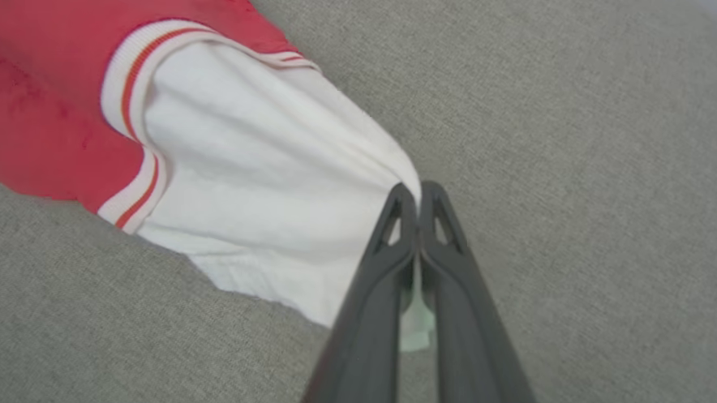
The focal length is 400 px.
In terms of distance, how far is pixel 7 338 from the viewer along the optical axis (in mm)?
205

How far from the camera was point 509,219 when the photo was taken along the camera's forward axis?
0.661 ft

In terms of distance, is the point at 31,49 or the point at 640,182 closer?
the point at 31,49

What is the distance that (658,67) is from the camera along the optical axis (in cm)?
22.5

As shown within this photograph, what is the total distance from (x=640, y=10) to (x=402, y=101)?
0.619 ft

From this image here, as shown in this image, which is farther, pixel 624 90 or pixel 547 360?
pixel 624 90

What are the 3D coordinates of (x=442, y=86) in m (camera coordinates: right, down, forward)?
(0.048, -0.066, 0.217)

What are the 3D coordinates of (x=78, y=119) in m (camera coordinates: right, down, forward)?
(-0.130, -0.038, 0.196)

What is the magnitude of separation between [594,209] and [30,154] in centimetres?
28.6

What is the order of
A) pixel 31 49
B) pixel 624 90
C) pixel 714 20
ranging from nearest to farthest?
pixel 31 49, pixel 624 90, pixel 714 20

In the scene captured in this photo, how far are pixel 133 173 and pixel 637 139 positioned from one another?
26.8 centimetres

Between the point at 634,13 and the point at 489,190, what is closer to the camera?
the point at 489,190

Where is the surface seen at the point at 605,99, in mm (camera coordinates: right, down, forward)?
(150, -62, 217)

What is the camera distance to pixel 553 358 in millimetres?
189

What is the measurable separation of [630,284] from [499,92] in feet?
0.42

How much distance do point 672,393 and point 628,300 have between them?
0.05 m

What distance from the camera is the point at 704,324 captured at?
0.629 feet

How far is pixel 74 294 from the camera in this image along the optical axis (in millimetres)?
204

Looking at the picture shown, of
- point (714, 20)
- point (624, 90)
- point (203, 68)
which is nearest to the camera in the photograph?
point (203, 68)

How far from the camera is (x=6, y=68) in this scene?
7.98 inches

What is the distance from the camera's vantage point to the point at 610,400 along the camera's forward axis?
0.608ft

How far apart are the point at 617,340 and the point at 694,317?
50 mm

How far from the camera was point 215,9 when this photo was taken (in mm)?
218
